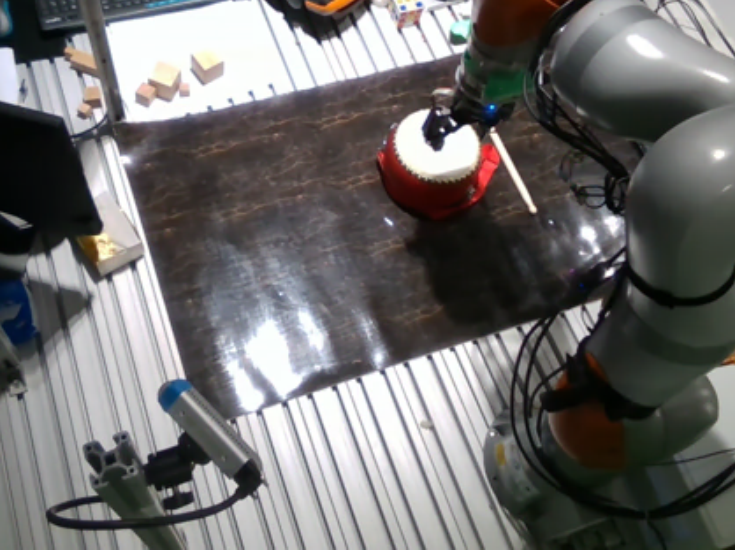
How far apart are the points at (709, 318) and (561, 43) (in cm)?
33.2
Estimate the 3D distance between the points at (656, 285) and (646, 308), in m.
0.058
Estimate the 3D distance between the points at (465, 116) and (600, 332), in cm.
44.5
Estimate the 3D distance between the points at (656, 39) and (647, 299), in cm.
26.9
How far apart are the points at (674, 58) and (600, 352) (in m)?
0.339
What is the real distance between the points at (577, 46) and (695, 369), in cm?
37.1
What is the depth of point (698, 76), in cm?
79.9
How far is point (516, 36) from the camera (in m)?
1.018
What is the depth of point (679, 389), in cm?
88.2
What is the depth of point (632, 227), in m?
0.769
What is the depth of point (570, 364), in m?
0.973
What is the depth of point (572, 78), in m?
0.869
